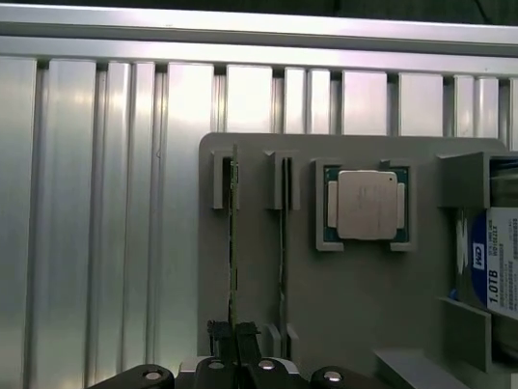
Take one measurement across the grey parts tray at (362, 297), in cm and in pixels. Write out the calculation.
True size ≈ 17.0 cm
Opposite edges: (199, 252), (453, 257)
Apparent size = √((453 − 199)² + (257 − 252)²) = 254 px
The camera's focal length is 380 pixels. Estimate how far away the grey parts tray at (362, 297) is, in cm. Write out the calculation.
Distance from the camera = focal length × true size / apparent size = 380 × 17.0 / 254 = 25.4 cm
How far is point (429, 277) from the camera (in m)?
0.25
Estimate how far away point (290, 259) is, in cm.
24.7
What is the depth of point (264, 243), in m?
0.25
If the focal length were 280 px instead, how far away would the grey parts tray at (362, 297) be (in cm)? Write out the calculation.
Distance from the camera = focal length × true size / apparent size = 280 × 17.0 / 254 = 18.7 cm
